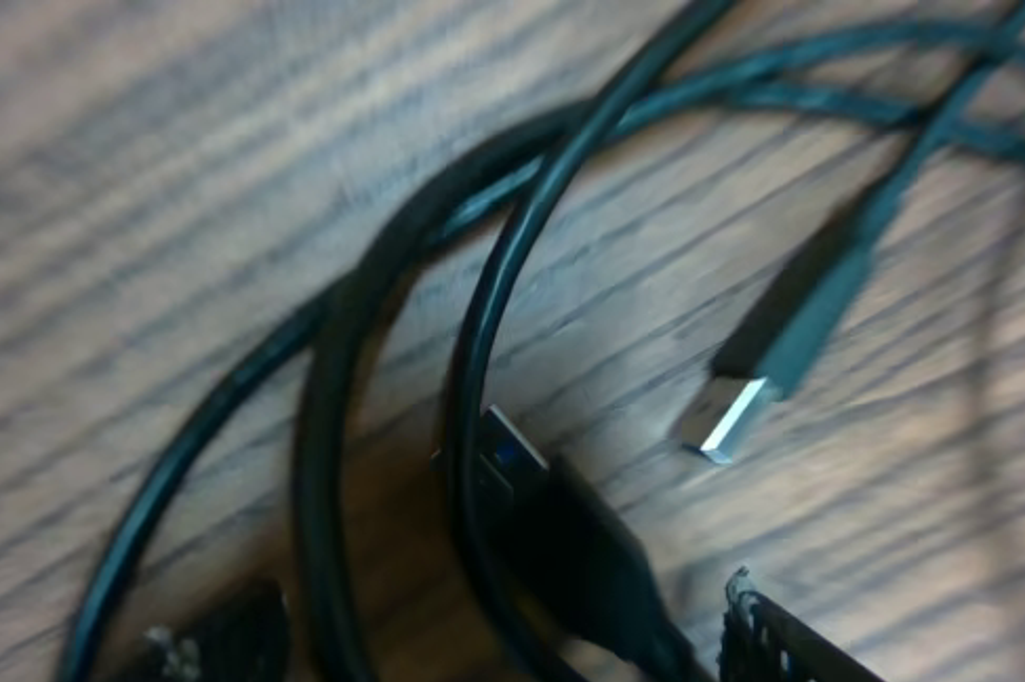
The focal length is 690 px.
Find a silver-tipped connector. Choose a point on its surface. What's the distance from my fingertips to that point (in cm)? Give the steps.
Where the fingertips would meet: pixel (508, 622), depth ≈ 9.5 cm
Silver-tipped connector: pixel (720, 413), depth ≈ 10.4 cm
Forward = object depth - fingertip depth = 10.4 - 9.5 = 0.9 cm
Right of the fingertips ≈ 3.2 cm
Down from the fingertips ≈ -2.9 cm
Total distance = √(forward² + right² + down²) = √(0.9² + 3.2² + (-2.9)²) = 4.4 cm
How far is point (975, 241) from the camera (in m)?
0.111
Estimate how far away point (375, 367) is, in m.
0.101
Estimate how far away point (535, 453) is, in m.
0.102
